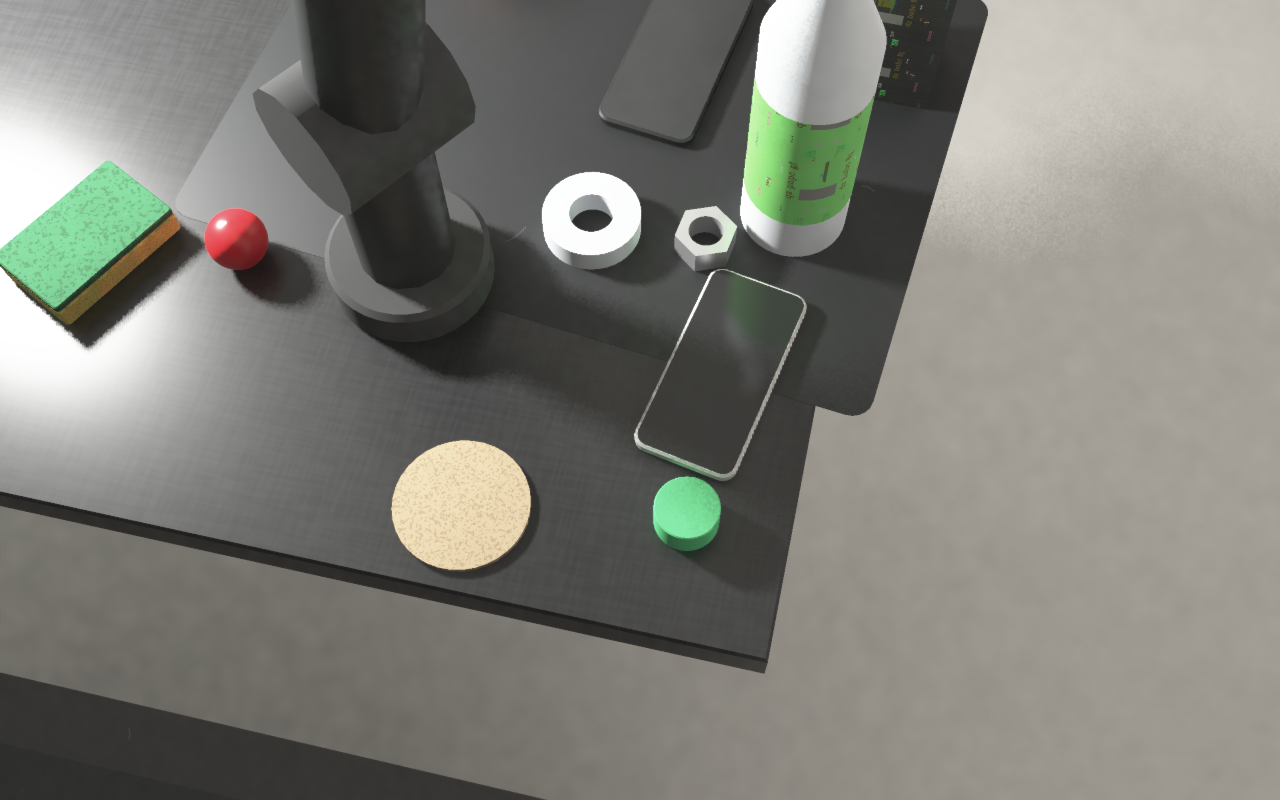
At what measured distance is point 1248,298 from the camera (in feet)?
5.927

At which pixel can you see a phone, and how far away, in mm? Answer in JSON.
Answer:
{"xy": [721, 374], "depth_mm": 909}

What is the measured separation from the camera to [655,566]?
33.78 inches

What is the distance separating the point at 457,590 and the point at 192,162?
0.395m

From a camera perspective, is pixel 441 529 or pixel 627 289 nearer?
pixel 441 529

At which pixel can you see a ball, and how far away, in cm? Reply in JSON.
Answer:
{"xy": [236, 239], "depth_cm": 92.2}

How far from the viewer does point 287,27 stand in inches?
41.51

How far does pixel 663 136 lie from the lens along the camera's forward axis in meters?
0.997

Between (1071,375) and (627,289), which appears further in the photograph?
(1071,375)

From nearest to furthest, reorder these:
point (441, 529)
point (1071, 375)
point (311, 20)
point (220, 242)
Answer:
point (311, 20)
point (441, 529)
point (220, 242)
point (1071, 375)

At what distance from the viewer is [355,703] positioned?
1.570m

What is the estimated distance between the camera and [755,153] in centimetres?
88.6

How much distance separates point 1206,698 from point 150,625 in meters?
1.247

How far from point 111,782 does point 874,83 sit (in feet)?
1.916

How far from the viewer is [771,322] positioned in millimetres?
926

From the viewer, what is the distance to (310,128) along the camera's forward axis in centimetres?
73.5

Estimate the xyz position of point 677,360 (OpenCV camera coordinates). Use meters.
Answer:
(0.025, -0.027, 0.914)

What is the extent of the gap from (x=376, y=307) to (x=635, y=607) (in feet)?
0.868

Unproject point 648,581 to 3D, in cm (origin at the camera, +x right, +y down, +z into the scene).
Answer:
(0.5, 11.5, 85.4)
